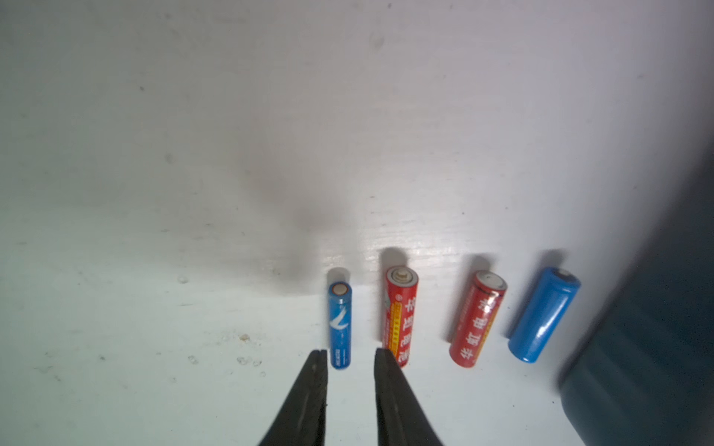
Estimate depth: the thin blue battery at pixel (339, 325). Answer in cm. A rough figure will do.
11 centimetres.

